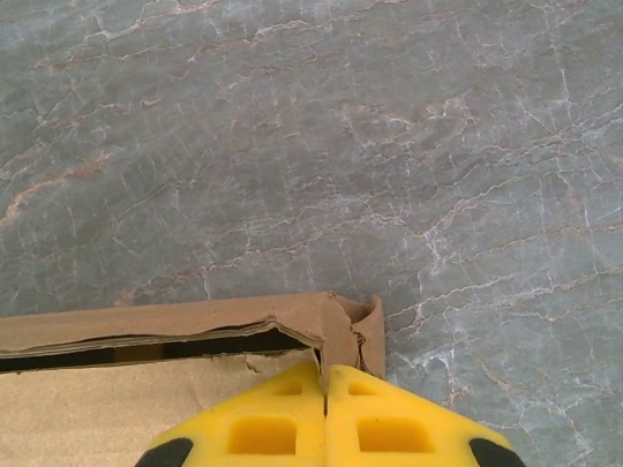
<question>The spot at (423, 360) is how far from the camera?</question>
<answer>26.9 centimetres</answer>
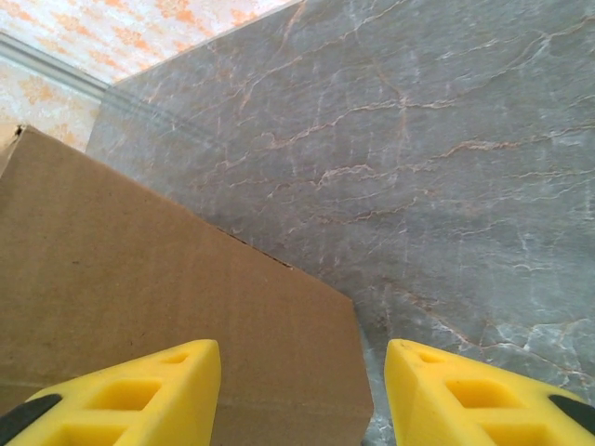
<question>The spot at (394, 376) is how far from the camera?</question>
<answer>8.6 centimetres</answer>
